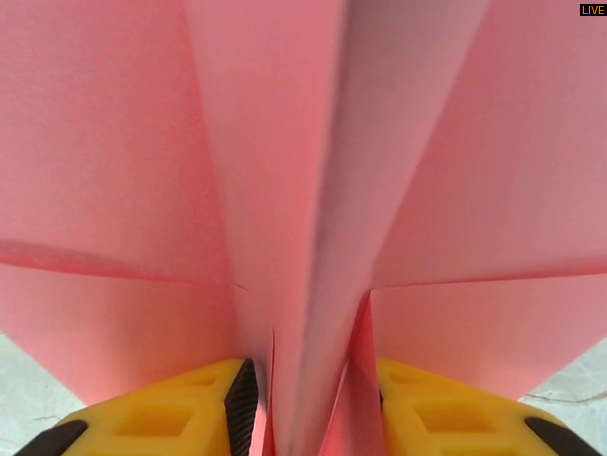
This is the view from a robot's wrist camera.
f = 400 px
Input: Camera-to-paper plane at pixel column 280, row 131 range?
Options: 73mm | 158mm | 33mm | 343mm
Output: 73mm
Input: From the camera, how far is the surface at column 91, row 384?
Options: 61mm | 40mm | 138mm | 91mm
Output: 91mm
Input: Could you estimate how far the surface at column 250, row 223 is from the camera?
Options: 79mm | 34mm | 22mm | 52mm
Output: 79mm
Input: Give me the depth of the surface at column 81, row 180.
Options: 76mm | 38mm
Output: 76mm
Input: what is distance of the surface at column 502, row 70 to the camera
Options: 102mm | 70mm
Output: 70mm
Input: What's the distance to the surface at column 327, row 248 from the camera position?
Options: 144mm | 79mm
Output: 79mm
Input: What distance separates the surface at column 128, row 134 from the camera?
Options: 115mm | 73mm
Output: 73mm
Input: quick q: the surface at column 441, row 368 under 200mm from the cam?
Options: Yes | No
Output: Yes
